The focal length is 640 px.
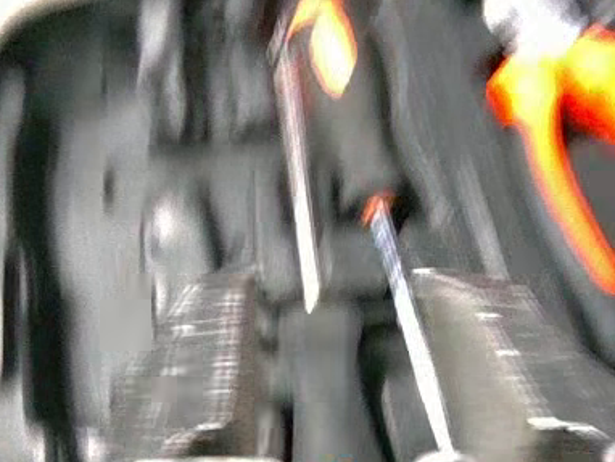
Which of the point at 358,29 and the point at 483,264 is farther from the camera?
the point at 358,29

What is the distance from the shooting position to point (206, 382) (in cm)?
6.6

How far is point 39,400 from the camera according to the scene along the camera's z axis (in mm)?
164

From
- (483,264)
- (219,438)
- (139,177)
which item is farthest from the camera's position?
(139,177)

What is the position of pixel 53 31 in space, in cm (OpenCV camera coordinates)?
(-9.0, -7.1, 22.8)

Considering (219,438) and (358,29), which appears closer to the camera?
(219,438)

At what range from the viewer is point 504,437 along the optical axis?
66 millimetres

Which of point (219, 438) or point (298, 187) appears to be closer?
point (219, 438)

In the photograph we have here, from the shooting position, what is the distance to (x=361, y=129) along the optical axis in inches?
7.79

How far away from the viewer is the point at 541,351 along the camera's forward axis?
0.071 metres

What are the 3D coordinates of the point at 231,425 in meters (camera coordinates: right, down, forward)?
(-0.008, 0.020, 0.063)

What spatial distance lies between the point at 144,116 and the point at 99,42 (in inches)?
1.37

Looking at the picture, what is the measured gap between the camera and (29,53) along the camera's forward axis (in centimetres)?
22.4

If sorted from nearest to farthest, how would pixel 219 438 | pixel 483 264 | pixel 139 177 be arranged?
pixel 219 438, pixel 483 264, pixel 139 177

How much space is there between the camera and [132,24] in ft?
0.754

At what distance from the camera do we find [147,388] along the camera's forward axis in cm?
6.6

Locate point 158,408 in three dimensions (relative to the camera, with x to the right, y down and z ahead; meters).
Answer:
(-0.015, 0.018, 0.063)

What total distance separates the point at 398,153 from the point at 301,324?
6.2cm

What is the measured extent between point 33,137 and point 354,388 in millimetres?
135

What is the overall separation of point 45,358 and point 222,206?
0.067 m

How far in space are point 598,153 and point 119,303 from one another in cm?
15.2

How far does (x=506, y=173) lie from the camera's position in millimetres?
184

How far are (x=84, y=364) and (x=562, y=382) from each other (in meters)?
0.149
